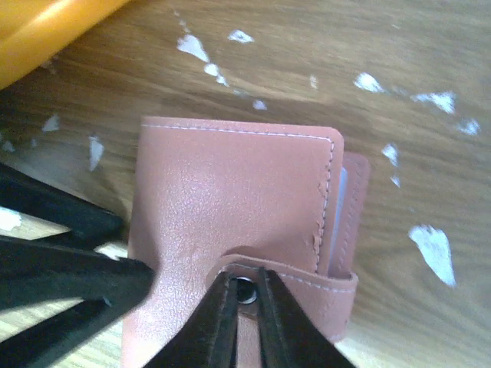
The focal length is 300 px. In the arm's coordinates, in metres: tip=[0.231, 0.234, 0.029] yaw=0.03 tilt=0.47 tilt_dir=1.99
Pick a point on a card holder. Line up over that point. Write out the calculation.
Card holder: pixel (239, 197)
Going straight down, the gripper lands at: (248, 288)
Offset right in the image ≈ -0.001 m
Offset up in the image ≈ 0.029 m
Image right, in the arm's axes = (cos(yaw), sin(yaw)) = (cos(0.03), sin(0.03)) = (1.000, 0.030)
Image up, in the arm's axes = (-sin(yaw), cos(yaw)) = (-0.030, 1.000)
Move = offset right × image right + offset up × image up = -0.001 × (1.000, 0.030) + 0.029 × (-0.030, 1.000) = (-0.002, 0.029) m
New position = tip + move = (0.231, 0.234) + (-0.002, 0.029) = (0.229, 0.263) m
Length of the move = √((-0.002)² + 0.029²) = 0.029 m
Lined up already (within 0.02 m)? 0.029 ≥ 0.02, so no
